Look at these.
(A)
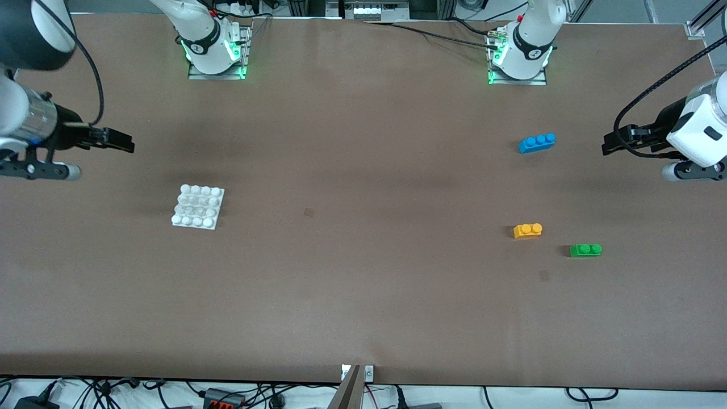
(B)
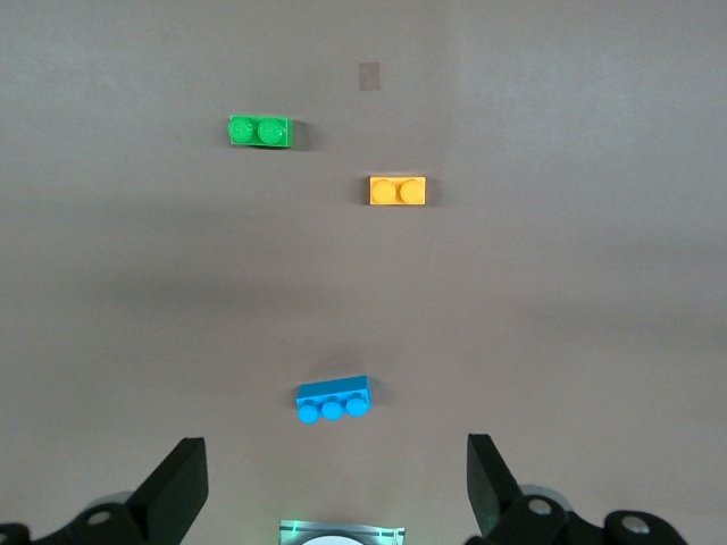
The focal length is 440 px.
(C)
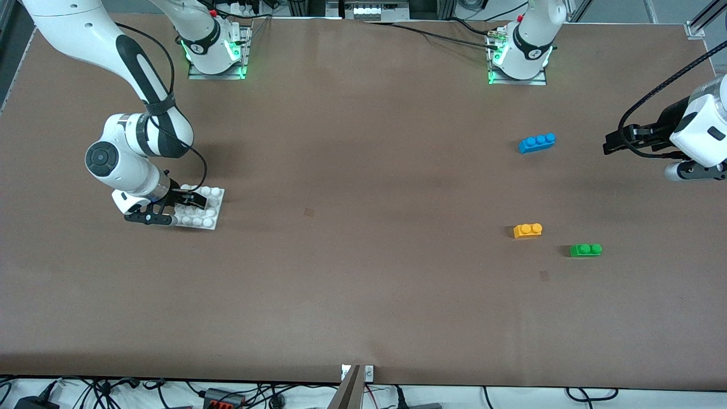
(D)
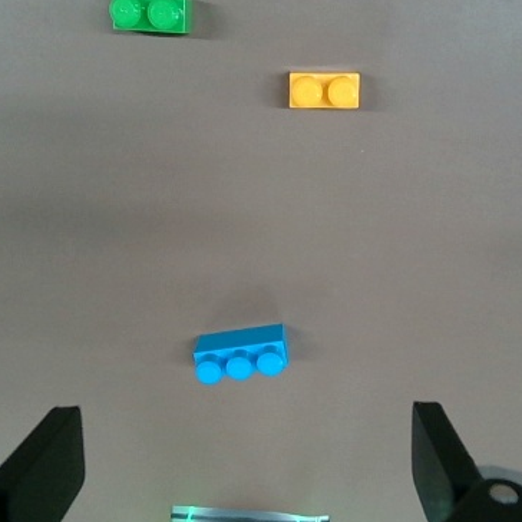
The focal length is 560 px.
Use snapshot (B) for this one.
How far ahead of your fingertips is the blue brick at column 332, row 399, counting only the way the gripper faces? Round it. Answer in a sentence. The axial distance from the jaws to the blue brick at column 332, row 399 is 40 cm.
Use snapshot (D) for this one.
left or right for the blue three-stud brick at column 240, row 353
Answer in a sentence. Horizontally, the blue three-stud brick at column 240, row 353 is offset from the gripper to the left.
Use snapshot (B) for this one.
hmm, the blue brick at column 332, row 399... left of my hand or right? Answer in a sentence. The blue brick at column 332, row 399 is positioned to the gripper's left.
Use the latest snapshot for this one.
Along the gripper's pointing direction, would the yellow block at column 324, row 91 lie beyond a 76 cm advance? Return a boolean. False
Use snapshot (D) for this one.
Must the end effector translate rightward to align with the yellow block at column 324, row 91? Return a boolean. True
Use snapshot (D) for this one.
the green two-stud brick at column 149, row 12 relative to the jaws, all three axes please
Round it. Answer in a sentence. The three-part move needed to put the fingertips on the green two-stud brick at column 149, row 12 is 10 cm left, 20 cm up and 32 cm forward.
